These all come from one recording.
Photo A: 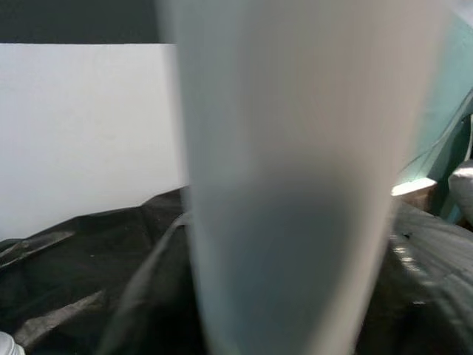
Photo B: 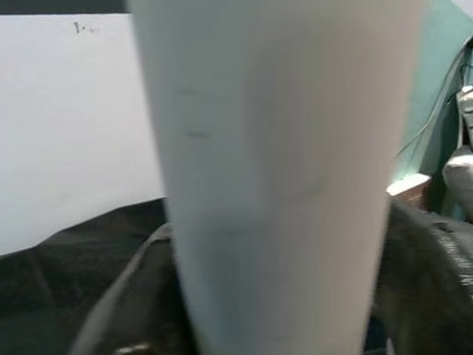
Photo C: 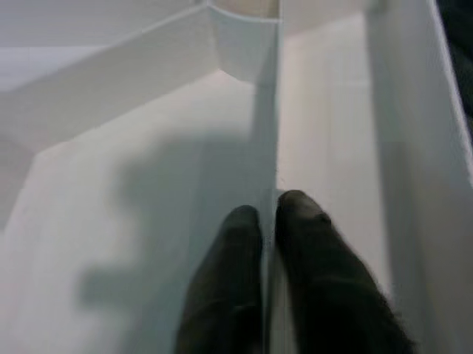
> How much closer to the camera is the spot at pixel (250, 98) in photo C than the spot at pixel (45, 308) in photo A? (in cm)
21.9 centimetres.
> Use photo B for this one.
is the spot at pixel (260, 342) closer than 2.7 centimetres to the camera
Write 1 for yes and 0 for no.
0
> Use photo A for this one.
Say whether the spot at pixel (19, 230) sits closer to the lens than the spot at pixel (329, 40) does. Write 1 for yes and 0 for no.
0
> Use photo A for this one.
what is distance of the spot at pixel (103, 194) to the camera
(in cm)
49.4 centimetres.
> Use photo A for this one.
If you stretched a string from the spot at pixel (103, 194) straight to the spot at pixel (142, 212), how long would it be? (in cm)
8.2 centimetres.
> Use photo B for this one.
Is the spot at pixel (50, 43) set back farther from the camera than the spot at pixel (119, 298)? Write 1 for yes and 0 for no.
1
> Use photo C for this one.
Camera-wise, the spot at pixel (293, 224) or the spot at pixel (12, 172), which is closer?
The spot at pixel (293, 224).
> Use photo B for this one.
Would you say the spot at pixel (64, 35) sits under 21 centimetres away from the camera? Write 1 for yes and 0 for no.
0
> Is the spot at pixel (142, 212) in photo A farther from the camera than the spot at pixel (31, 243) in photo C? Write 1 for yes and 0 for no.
1
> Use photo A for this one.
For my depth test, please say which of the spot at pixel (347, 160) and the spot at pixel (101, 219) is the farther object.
The spot at pixel (101, 219).
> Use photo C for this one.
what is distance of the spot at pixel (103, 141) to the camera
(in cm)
17.0 centimetres.
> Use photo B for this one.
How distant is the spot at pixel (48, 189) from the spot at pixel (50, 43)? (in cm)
19.3 centimetres.
